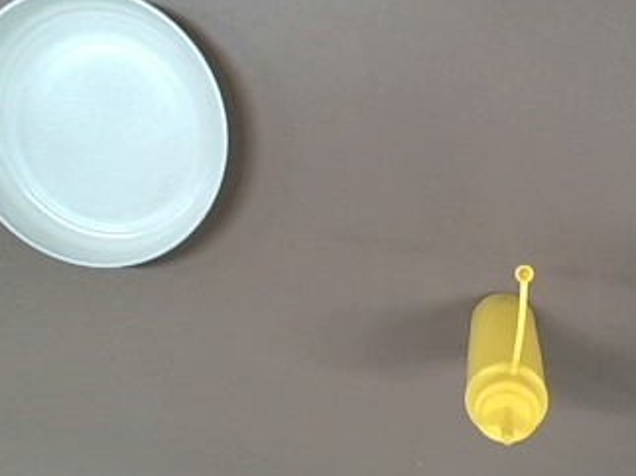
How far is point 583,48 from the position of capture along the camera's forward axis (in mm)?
503

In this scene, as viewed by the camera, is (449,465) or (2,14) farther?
(449,465)

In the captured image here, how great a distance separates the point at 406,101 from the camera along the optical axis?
53.7cm

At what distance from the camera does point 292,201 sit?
57.3 cm

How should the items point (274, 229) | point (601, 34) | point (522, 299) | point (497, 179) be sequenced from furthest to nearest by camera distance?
1. point (274, 229)
2. point (497, 179)
3. point (601, 34)
4. point (522, 299)

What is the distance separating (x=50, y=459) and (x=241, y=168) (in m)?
0.302

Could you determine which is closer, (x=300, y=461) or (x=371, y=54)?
(x=371, y=54)

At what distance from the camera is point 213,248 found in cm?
59.5

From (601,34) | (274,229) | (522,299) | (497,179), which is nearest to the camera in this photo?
(522,299)

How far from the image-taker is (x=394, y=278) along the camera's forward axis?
0.570 m

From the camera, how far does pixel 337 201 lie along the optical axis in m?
0.565

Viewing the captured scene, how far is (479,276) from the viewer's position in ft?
1.825

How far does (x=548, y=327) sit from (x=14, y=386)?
43.2 centimetres

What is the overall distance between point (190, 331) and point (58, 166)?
15.8cm

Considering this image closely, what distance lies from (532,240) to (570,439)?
0.535 feet

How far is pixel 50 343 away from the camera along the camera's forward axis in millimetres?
642

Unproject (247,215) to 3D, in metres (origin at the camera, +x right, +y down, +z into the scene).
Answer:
(-0.051, -0.017, 0.583)

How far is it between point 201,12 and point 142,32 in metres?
0.043

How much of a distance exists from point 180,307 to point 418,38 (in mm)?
274

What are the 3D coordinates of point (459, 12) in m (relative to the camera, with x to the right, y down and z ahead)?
(0.098, -0.155, 0.515)

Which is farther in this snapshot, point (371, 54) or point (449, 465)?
point (449, 465)

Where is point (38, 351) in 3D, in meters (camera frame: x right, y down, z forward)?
(-0.220, 0.091, 0.646)

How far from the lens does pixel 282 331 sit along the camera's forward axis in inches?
23.58
